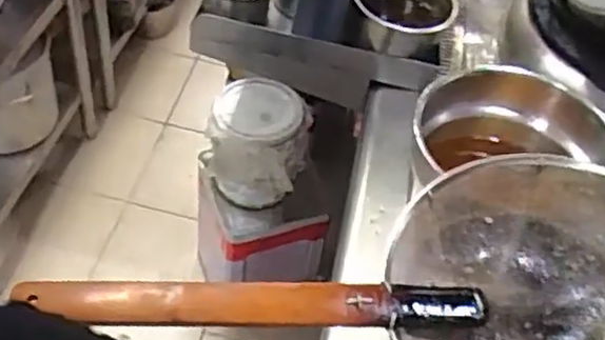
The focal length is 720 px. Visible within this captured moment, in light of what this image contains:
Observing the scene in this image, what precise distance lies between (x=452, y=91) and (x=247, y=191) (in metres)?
0.63

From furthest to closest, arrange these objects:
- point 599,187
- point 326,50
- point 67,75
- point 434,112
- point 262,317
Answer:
point 67,75
point 326,50
point 434,112
point 599,187
point 262,317

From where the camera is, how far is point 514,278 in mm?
727

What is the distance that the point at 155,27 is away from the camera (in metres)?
2.22

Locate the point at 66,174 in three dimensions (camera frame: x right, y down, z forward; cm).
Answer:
(-64.7, 1.2, 193.1)

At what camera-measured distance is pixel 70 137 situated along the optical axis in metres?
2.02

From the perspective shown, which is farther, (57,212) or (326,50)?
(57,212)

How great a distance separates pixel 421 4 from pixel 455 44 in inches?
6.92

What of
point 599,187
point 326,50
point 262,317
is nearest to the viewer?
point 262,317

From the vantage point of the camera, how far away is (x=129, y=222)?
6.231ft

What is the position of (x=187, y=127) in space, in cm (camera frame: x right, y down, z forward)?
(-34.3, -12.4, 209.7)

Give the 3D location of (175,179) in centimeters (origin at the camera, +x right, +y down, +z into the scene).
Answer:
(-35.1, 2.6, 195.5)

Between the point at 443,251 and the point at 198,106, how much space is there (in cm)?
151.3

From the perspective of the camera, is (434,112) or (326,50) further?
(326,50)

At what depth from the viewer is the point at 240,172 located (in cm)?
137.1

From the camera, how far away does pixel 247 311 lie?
0.64m

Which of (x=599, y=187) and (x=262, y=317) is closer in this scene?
(x=262, y=317)

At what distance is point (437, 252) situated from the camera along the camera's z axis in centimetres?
72.3

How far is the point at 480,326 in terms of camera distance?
26.76 inches

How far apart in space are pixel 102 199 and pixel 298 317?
4.418 ft

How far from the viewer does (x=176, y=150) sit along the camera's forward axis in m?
2.04

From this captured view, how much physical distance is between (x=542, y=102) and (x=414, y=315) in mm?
363

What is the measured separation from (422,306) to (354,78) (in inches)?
19.68
